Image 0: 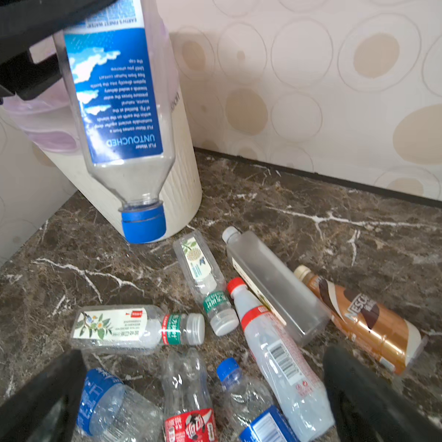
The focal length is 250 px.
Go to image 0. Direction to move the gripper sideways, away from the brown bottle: left.
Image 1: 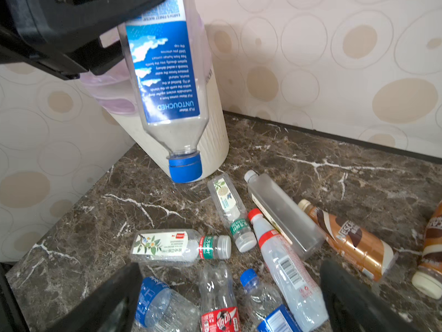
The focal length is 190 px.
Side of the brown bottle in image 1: right.
